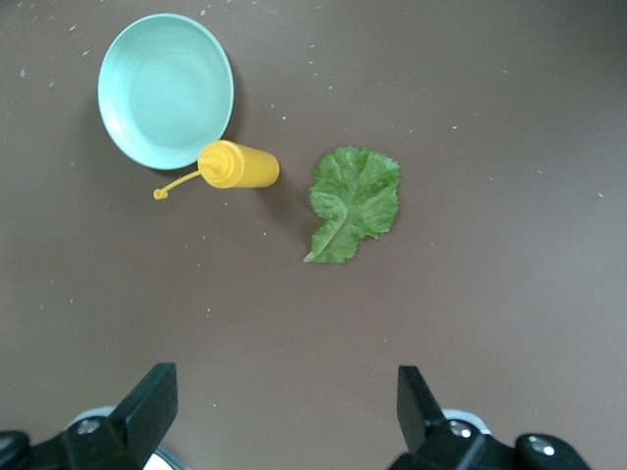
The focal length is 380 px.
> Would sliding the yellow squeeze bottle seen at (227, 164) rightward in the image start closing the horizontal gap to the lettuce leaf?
yes
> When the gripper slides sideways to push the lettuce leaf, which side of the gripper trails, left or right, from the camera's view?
left
